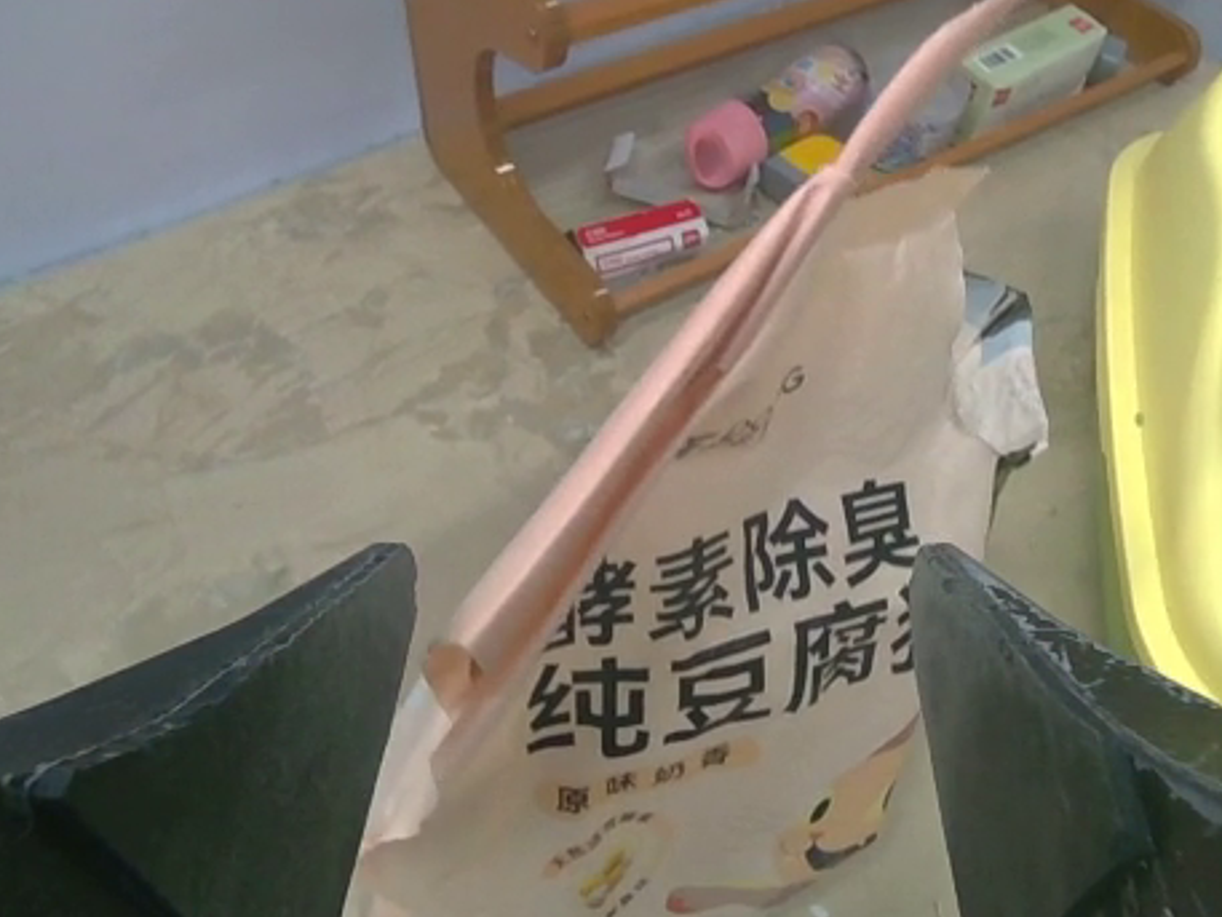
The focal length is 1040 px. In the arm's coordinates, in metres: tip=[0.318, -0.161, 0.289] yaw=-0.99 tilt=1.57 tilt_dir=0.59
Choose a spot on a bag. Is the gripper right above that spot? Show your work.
Bag: pixel (656, 733)
Spot straight below the gripper: (646, 908)
Gap right in the image ≈ 0.001 m
Gap up in the image ≈ 0.020 m
Image right, in the arm's axes = (cos(yaw), sin(yaw)) = (cos(-0.99), sin(-0.99)) = (0.549, -0.836)
Image up, in the arm's axes = (-sin(yaw), cos(yaw)) = (0.836, 0.549)
Move = gap right × image right + gap up × image up = 0.001 × (0.549, -0.836) + 0.020 × (0.836, 0.549) = (0.017, 0.010) m
Target = tip + move = (0.318, -0.161) + (0.017, 0.010) = (0.335, -0.151) m
Distance to move = √(0.017² + 0.010²) = 0.01972 m
Lined up (within 0.02 m)? 0.01972 < 0.02, so yes
